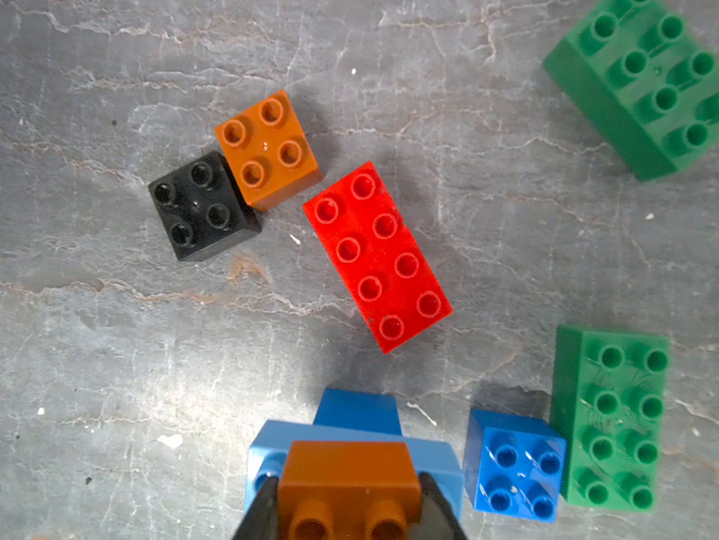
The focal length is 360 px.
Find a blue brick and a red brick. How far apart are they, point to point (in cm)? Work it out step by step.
Blue brick: at (355, 408), depth ≈ 14.6 cm
Red brick: at (375, 256), depth ≈ 14.0 cm
Offset in the image plane ≈ 5.7 cm
Depth offset = 14.6 − 14.0 = 0.6 cm
Straight-line distance = √(offset in the image plane² + depth offset²) = √(5.7² + 0.6²) = 5.7 cm
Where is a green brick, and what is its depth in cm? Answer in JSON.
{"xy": [614, 417], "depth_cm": 13.9}
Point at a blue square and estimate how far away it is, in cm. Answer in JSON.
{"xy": [516, 465], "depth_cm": 13.7}
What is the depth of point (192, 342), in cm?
16.7
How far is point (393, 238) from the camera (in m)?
0.140
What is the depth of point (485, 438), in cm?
14.3
